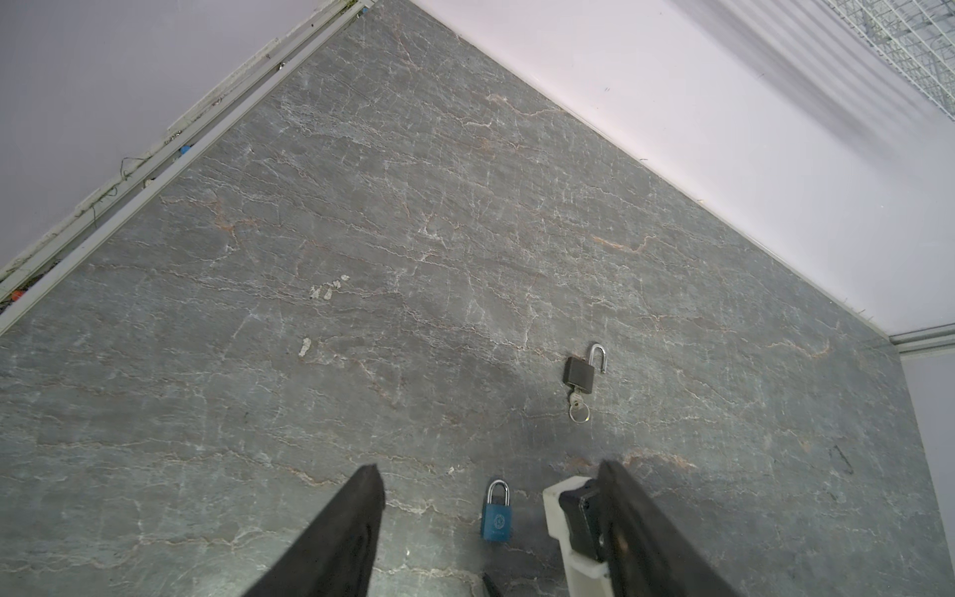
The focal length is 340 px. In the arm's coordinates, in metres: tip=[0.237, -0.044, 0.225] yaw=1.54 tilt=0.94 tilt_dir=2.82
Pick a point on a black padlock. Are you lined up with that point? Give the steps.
Black padlock: at (578, 369)
Where the gripper would land if lowered straight down: (380, 466)
Offset right in the image ≈ 0.197 m
Offset up in the image ≈ 0.087 m
Image right, in the arm's axes = (cos(yaw), sin(yaw)) = (cos(1.54), sin(1.54)) = (0.031, 1.000)
Image up, in the arm's axes = (-sin(yaw), cos(yaw)) = (-1.000, 0.031)
Move = offset right · image right + offset up · image up = 0.197 · (0.031, 1.000) + 0.087 · (-1.000, 0.031) = (-0.081, 0.200) m
Target = tip + move = (0.237, -0.044) + (-0.081, 0.200) = (0.156, 0.156) m
Length of the move = √((-0.081)² + 0.200²) = 0.216 m
Lined up (within 0.02 m)? 0.216 ≥ 0.02, so no
